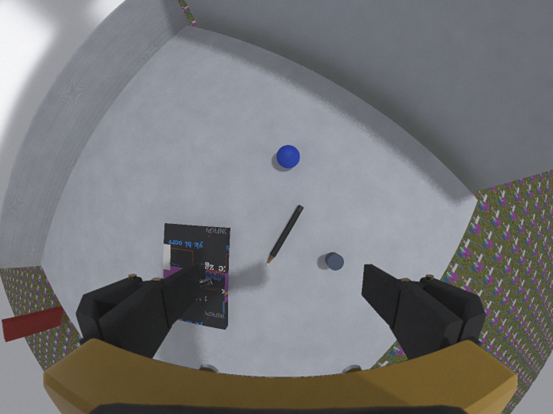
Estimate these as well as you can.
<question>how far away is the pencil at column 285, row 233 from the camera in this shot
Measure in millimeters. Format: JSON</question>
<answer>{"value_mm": 356}</answer>
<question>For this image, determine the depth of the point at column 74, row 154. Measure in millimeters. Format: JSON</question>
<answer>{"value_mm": 421}</answer>
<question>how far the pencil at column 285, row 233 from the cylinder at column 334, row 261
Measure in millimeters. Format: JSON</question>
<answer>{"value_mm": 92}</answer>
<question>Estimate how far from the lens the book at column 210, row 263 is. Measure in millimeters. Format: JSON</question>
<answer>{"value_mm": 355}</answer>
